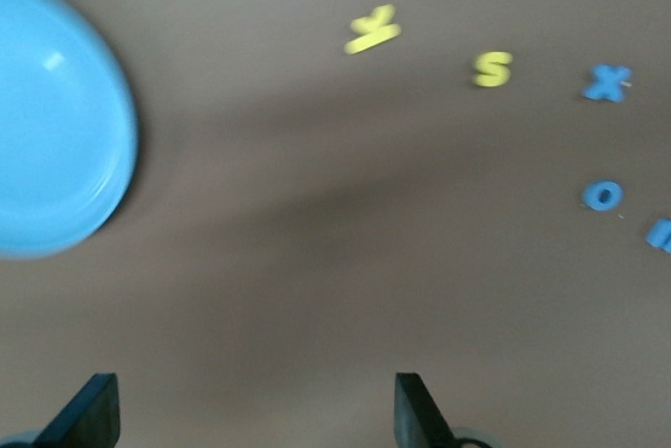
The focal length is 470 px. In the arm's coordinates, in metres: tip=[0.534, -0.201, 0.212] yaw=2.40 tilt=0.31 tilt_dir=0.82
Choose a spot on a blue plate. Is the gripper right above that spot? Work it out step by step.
Blue plate: at (16, 119)
Spot straight below the gripper: (274, 176)
Offset right in the picture ≈ -0.190 m
Offset up in the picture ≈ 0.050 m
Picture right, in the arm's axes = (cos(yaw), sin(yaw)) = (cos(2.40), sin(2.40)) = (-0.737, 0.675)
Picture up, in the arm's axes = (-sin(yaw), cos(yaw)) = (-0.675, -0.737)
Move = offset right · picture right + offset up · picture up = -0.190 · (-0.737, 0.675) + 0.050 · (-0.675, -0.737) = (0.106, -0.165) m
Target = tip + move = (0.534, -0.201) + (0.106, -0.165) = (0.640, -0.366) m
Length of the move = √(0.106² + (-0.165)²) = 0.196 m
Lined up (within 0.02 m)? 0.196 ≥ 0.02, so no
